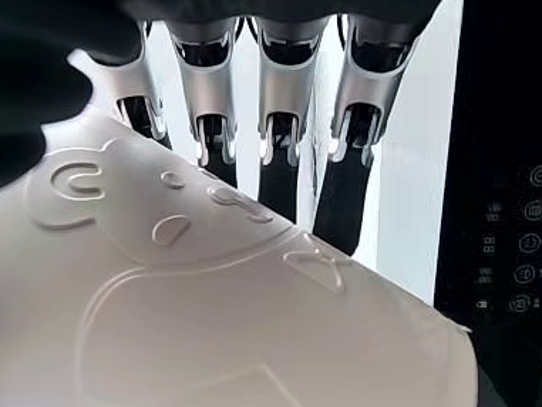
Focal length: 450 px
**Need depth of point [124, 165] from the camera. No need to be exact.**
10 centimeters.

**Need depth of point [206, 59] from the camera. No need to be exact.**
13 centimeters.

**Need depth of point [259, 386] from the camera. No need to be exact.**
8 centimeters.

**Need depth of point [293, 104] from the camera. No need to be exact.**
15 centimeters.

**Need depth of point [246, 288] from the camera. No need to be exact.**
9 centimeters.

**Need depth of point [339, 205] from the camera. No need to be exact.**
14 centimeters.

